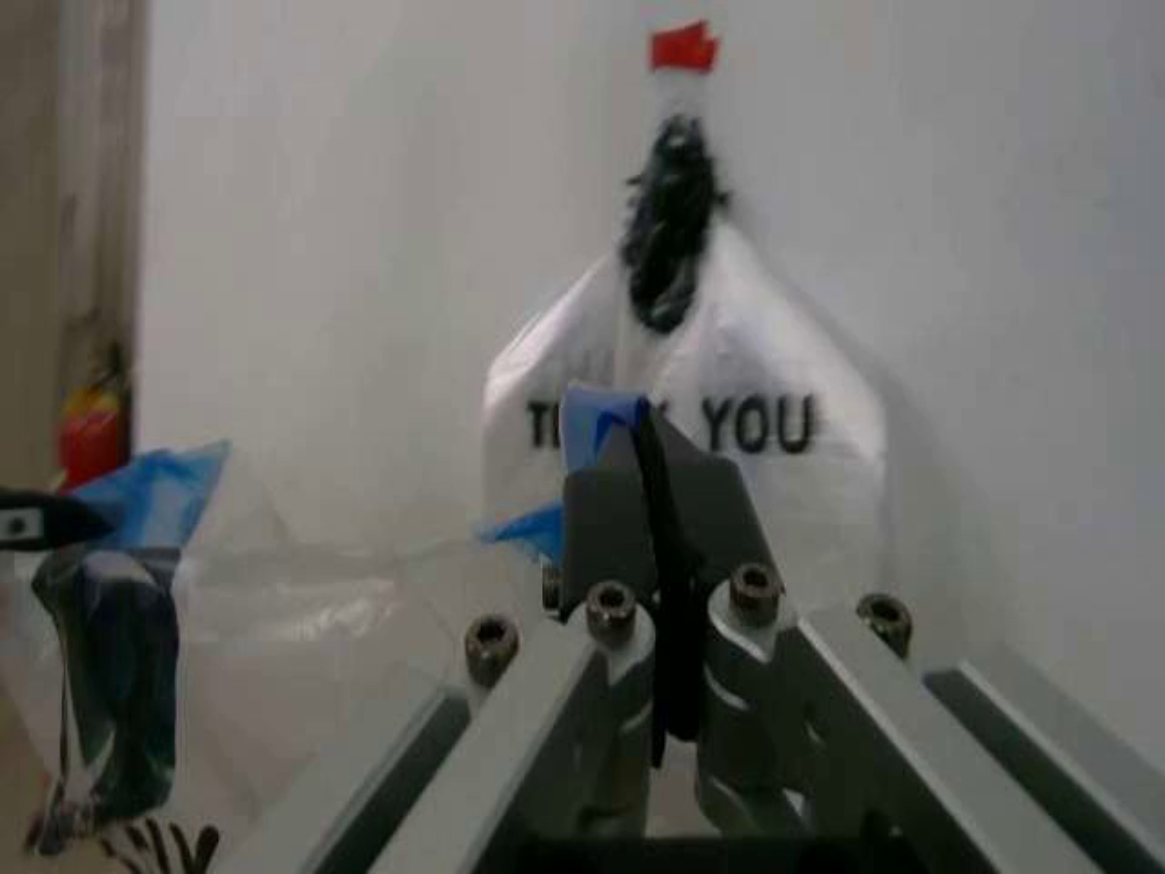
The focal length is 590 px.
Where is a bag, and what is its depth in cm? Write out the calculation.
Location: (747, 374)
Edges: (509, 344), (883, 447)
Apparent span = sqrt((883 - 509)**2 + (447 - 344)**2) = 388 px
Physical span ~ 30.2 cm
Depth = focal length * physical span / apparent span = 590 * 30.2 / 388 = 45.9 cm
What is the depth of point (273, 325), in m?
0.71
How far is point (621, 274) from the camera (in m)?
0.49
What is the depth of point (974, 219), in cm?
39.7
